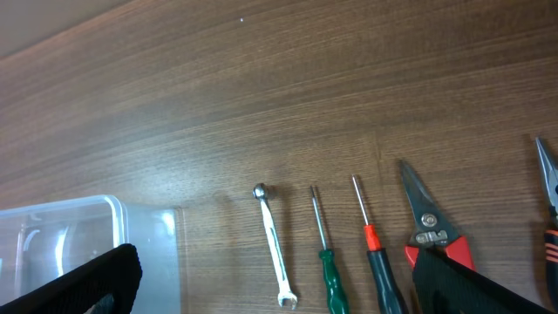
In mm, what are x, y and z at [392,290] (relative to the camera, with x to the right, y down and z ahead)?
(101, 117, 245)

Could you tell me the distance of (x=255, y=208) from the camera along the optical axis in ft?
1.035

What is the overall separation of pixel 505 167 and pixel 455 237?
0.252 feet

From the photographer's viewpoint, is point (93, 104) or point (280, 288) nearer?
point (280, 288)

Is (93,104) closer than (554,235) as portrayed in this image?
No

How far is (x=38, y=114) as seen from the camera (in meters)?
0.463

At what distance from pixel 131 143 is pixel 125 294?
13.55 inches

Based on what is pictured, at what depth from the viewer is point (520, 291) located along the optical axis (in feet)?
0.755

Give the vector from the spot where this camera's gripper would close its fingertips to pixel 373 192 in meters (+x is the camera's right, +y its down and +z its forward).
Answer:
(0.096, 0.001, 0.184)

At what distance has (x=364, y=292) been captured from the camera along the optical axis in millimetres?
267

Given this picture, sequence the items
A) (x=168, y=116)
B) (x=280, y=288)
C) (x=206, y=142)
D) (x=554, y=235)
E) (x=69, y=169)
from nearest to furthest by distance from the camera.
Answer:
(x=554, y=235) < (x=280, y=288) < (x=206, y=142) < (x=168, y=116) < (x=69, y=169)

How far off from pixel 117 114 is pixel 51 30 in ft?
0.768

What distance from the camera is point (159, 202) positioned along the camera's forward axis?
357 millimetres

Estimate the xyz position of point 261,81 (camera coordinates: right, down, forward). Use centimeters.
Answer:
(-1.8, -8.9, 34.0)

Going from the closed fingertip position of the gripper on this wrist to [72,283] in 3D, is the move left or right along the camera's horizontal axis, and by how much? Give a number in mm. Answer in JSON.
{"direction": "left", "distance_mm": 47}

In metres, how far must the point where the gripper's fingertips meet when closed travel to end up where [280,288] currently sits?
0.218

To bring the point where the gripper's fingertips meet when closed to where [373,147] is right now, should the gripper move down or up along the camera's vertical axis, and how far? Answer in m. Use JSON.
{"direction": "up", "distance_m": 0.043}

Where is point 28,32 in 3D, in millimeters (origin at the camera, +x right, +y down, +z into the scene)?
(-440, -219, 497)

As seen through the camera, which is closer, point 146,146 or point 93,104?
point 146,146

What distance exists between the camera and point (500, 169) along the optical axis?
24.8cm

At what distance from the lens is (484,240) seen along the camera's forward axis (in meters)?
0.243

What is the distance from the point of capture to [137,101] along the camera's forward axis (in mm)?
398

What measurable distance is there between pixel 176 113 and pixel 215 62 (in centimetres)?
8.5

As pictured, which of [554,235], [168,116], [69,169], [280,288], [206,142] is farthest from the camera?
[69,169]

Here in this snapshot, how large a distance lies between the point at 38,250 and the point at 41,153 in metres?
0.148

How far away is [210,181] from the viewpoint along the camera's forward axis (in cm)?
33.9

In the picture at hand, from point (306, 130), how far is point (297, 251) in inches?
5.08
